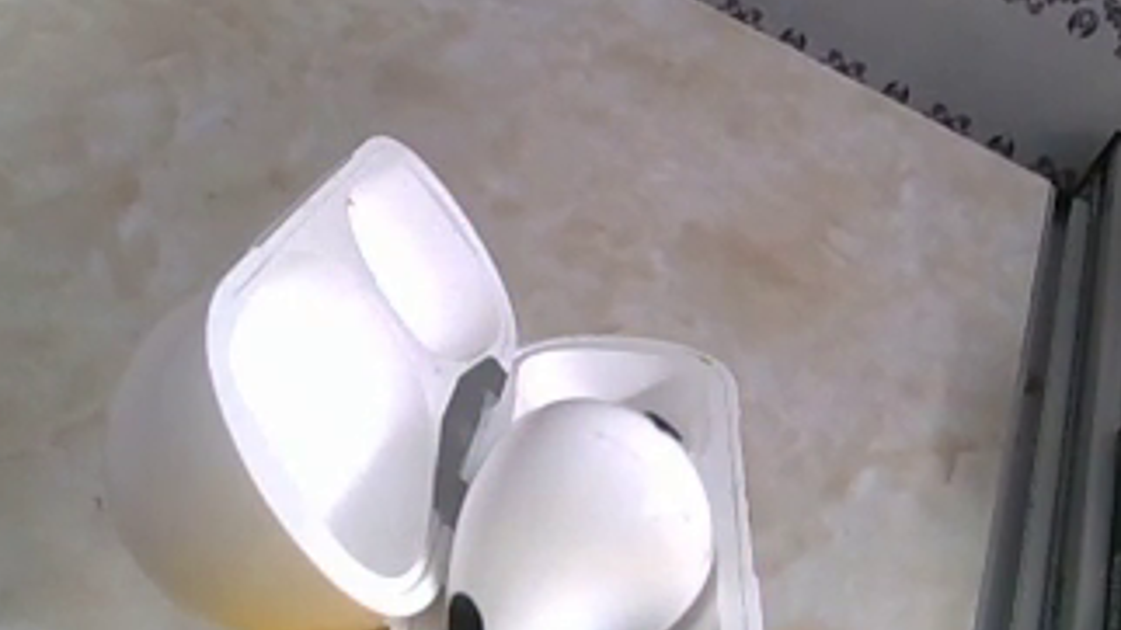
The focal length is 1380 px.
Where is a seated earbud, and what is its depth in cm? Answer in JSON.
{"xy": [579, 562], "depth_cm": 7.5}
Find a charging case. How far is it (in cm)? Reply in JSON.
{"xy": [301, 426], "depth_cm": 7.7}
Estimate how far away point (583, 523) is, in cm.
7.5
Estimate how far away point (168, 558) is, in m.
0.07
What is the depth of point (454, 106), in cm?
51.1
